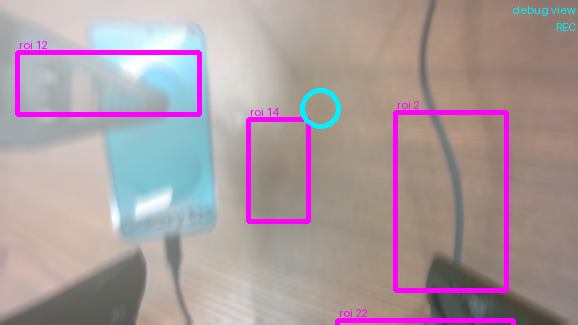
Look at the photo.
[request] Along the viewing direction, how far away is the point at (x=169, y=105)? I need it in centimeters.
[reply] 19.3
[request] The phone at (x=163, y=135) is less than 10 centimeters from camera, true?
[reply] No.
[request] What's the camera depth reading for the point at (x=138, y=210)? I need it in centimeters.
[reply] 20.0
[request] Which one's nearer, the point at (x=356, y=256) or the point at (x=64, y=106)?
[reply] point at (x=64, y=106)
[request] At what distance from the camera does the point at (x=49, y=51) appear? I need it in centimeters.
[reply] 15.2
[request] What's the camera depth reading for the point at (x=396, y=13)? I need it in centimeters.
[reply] 23.1
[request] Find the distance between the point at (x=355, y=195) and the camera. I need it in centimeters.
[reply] 24.0
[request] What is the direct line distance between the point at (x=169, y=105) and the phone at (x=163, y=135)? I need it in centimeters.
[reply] 2.1
